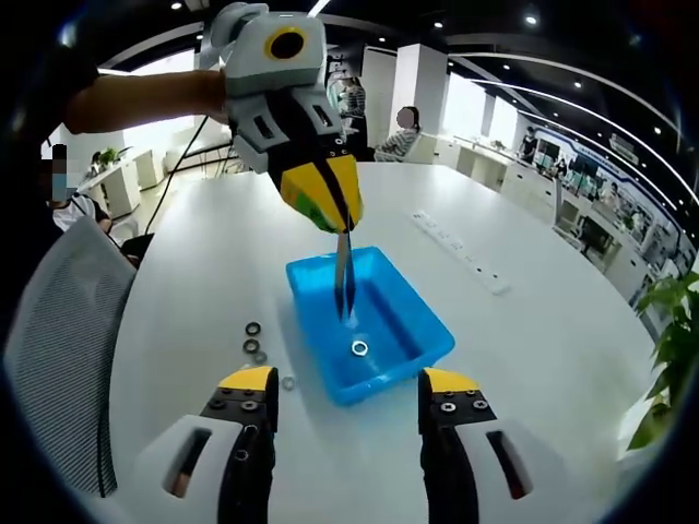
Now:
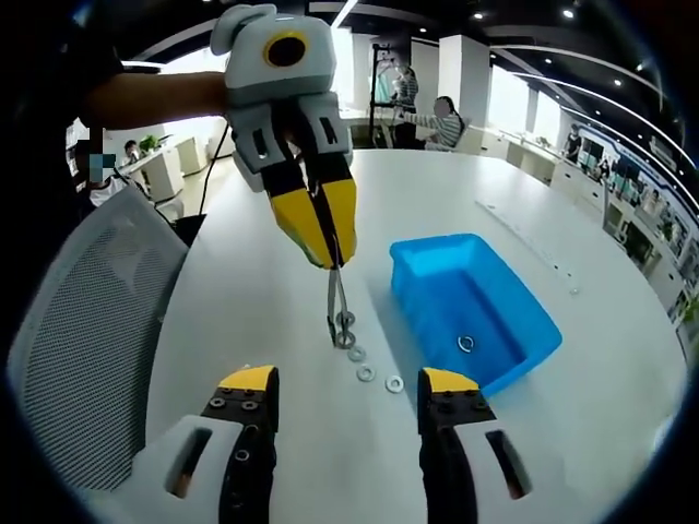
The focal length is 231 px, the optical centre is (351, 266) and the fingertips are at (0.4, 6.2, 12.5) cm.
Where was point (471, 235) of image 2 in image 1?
[371, 248]
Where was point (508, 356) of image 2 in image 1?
[404, 358]
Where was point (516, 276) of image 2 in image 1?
[408, 284]
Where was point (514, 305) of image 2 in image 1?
[409, 311]
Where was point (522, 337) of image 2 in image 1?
[419, 341]
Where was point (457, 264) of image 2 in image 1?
[359, 276]
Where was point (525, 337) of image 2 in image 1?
[422, 341]
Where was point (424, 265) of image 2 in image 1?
[320, 280]
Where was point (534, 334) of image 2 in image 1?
[428, 338]
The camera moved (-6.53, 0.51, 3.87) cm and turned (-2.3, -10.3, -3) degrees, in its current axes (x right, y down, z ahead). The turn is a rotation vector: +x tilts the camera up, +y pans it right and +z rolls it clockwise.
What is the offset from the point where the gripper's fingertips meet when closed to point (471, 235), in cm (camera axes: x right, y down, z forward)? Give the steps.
Match in image 1: (371, 248)
Lens distortion: too large to triangulate
Depth by eye ≈ 25.1 cm
Right of the camera ≈ 14.5 cm
Down from the camera ≈ -3.8 cm
From the fingertips = (right, down, depth) − fingertips = (14.5, -3.8, 25.1) − (0.4, 6.2, 12.5) = (14.1, -10.0, 12.6) cm
If I closed now, would that point be between the fingertips? no
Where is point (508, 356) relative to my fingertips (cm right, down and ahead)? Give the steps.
Match in image 1: (404, 358)
Lens distortion: too large to triangulate
Depth by eye ≈ 18.1 cm
Right of the camera ≈ 15.9 cm
Down from the camera ≈ 9.0 cm
From the fingertips = (right, down, depth) − fingertips = (15.9, 9.0, 18.1) − (0.4, 6.2, 12.5) = (15.5, 2.8, 5.6) cm
If I closed now, would that point be between the fingertips? no
